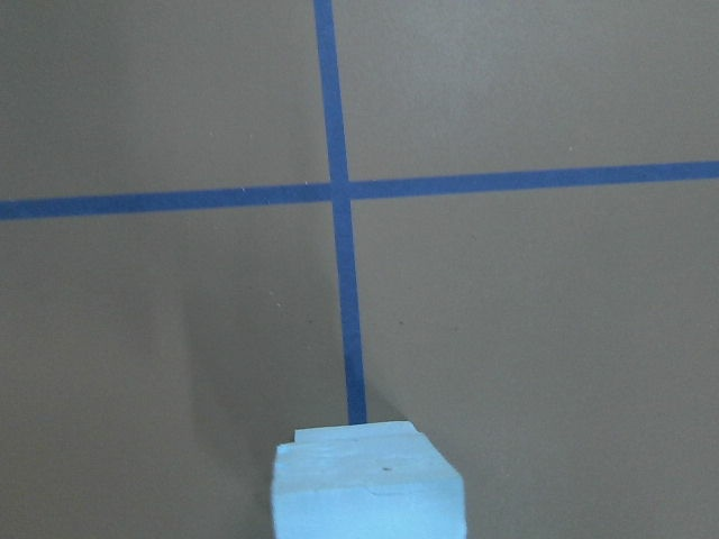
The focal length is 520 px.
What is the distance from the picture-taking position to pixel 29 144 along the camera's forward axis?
0.27 metres

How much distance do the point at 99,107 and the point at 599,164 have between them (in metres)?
0.27

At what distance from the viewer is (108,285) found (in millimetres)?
270

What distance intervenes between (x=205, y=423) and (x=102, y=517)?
0.07 m

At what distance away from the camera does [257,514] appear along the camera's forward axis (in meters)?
0.27

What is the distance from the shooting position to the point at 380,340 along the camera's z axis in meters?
0.28

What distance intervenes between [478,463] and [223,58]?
256 mm

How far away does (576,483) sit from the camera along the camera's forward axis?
28.3cm

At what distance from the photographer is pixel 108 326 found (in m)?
0.27

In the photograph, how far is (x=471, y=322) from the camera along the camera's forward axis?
0.928 ft

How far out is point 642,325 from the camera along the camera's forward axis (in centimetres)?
29.0

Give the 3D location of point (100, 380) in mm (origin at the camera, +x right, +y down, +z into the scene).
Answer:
(-133, 56, 268)

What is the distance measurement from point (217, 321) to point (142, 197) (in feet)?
0.25

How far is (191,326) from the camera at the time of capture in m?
0.27

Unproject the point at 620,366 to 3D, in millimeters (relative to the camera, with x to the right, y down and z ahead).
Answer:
(144, 52, 288)

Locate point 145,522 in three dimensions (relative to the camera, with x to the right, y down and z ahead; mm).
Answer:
(-110, 129, 267)

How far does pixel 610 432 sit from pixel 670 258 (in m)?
0.10

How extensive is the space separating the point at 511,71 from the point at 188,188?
0.19 meters

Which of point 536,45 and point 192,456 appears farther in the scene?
point 536,45
